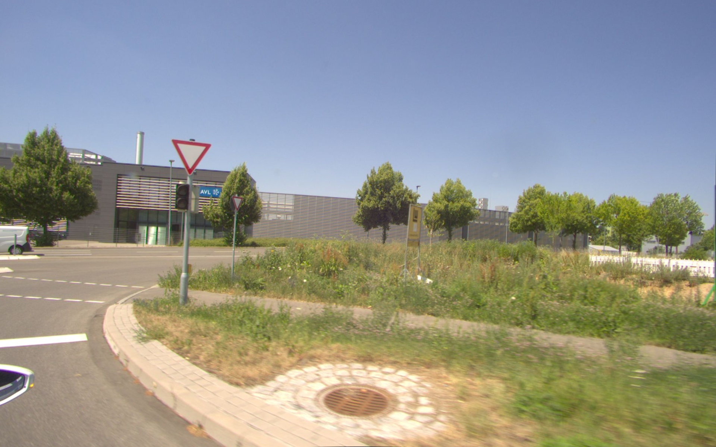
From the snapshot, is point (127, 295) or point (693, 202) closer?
point (127, 295)

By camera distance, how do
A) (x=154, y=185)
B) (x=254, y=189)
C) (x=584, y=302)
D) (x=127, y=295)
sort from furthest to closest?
(x=154, y=185)
(x=254, y=189)
(x=127, y=295)
(x=584, y=302)

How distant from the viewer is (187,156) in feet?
26.6

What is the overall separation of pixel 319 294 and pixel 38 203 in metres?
31.7

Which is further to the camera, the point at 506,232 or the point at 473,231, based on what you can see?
the point at 473,231

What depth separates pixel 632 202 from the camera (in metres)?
53.9

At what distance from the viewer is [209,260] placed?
84.2 feet

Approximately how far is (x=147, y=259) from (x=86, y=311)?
59.7ft

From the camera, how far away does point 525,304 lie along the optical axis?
370 inches

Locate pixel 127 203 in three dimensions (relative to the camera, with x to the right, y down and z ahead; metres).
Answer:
(-35.22, -3.95, 55.81)

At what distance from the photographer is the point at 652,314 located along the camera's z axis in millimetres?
8715

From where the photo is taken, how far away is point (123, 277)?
15210 mm

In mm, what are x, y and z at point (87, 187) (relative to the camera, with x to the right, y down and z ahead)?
(-24113, -3619, 32509)

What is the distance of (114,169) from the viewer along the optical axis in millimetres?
55139

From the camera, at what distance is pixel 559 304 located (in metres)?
9.30

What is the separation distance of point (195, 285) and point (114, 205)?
53.0 m

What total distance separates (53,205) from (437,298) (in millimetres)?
34911

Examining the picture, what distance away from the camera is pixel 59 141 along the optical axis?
1252 inches

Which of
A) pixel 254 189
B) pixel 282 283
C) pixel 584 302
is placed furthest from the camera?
pixel 254 189

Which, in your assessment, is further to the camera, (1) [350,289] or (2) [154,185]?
(2) [154,185]

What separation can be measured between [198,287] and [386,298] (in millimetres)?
6522

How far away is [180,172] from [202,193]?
4328 millimetres

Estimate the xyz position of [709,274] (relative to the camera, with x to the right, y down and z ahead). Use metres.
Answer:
(20.76, 2.54, 21.68)
